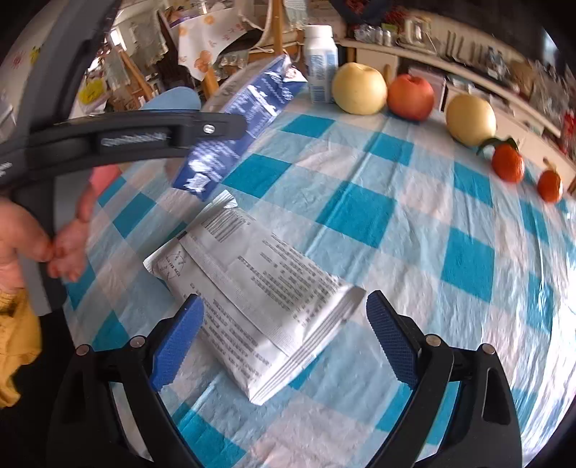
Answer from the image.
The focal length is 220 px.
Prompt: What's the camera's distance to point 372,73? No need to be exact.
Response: Point 372,73 lies at roughly 0.22 metres from the camera.

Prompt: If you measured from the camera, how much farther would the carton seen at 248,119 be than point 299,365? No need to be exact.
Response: In this image, the carton seen at 248,119 is behind point 299,365 by roughly 0.03 metres.

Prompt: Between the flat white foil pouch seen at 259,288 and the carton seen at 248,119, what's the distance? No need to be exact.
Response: The actual distance between the flat white foil pouch seen at 259,288 and the carton seen at 248,119 is close to 0.11 metres.

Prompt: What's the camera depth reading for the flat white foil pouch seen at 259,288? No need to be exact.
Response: From the lens, the flat white foil pouch seen at 259,288 is about 0.13 metres away.

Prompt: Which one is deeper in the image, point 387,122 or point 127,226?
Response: For point 127,226 versus point 387,122, the deeper object is point 387,122.

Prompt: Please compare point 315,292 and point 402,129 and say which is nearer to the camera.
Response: In the comparison between point 315,292 and point 402,129, the closer to the camera is point 315,292.

